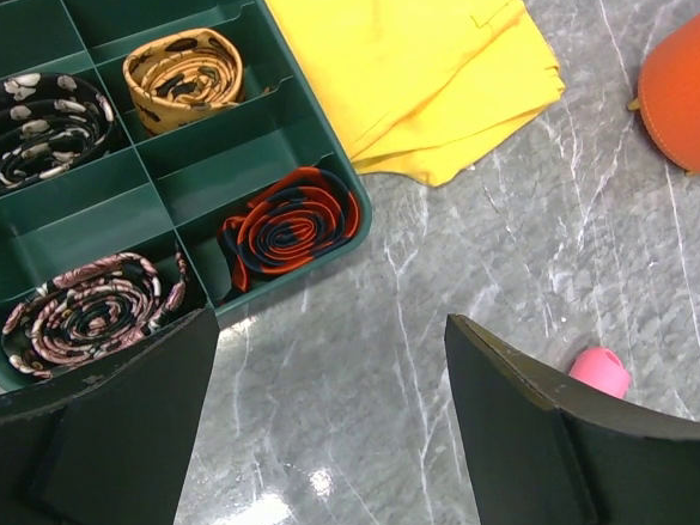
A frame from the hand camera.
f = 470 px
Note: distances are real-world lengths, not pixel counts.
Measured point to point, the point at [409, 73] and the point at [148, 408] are thirty-five centimetres apart.
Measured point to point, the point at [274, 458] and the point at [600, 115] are forty-three centimetres apart.
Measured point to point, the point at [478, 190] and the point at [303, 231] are seventeen centimetres apart.
